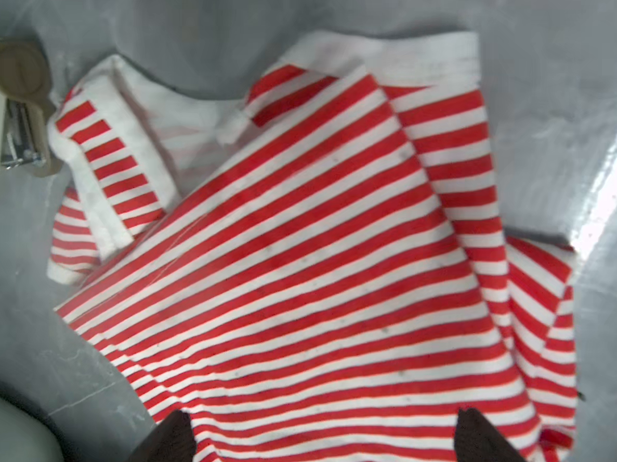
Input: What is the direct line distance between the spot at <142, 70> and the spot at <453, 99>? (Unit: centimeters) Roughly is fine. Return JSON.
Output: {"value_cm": 13}
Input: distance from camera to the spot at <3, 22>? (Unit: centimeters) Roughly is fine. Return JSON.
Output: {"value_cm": 18}
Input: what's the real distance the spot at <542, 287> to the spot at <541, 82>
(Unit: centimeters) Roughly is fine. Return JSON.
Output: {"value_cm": 6}
